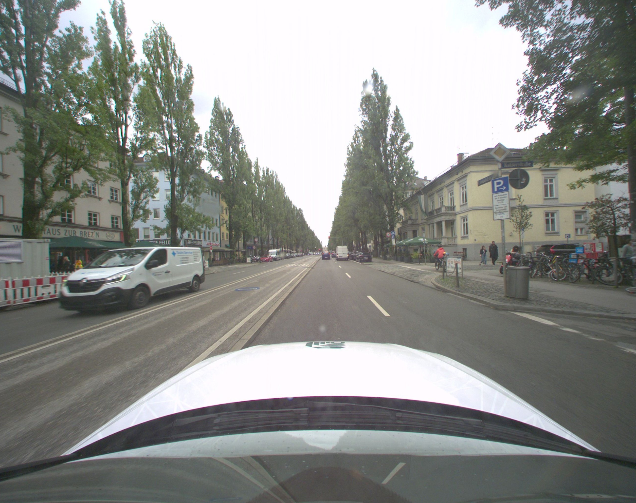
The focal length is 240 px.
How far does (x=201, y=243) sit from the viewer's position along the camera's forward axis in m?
43.0

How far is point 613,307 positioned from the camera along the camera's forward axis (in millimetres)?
5492

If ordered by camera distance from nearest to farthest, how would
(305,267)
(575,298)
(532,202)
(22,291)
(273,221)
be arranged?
(575,298) → (22,291) → (305,267) → (532,202) → (273,221)

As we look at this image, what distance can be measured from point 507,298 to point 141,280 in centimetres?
1075

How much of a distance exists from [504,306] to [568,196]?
30213 mm

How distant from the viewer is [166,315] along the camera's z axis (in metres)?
5.89

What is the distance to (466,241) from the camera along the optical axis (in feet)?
89.3

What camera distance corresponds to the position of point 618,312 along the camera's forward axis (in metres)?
5.14

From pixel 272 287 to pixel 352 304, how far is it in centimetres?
419

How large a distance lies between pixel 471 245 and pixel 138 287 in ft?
96.2

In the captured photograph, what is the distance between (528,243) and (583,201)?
24.5ft

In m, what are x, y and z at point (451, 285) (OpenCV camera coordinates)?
(5.13, 1.30, 9.16)

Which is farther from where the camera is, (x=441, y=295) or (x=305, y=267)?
(x=305, y=267)

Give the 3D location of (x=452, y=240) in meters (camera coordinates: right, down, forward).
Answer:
(16.40, -1.39, 29.02)

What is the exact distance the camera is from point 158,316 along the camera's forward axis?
5.76 metres

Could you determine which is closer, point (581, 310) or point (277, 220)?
point (581, 310)

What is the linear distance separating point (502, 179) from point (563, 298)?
368cm

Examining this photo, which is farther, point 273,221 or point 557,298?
point 273,221

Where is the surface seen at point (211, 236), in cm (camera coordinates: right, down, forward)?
(-2103, -284, 4755)

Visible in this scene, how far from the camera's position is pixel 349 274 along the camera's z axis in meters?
15.6

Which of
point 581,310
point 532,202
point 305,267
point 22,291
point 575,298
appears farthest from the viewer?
point 532,202

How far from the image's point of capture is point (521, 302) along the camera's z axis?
6.16 m

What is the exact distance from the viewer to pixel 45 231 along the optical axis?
46.8 ft
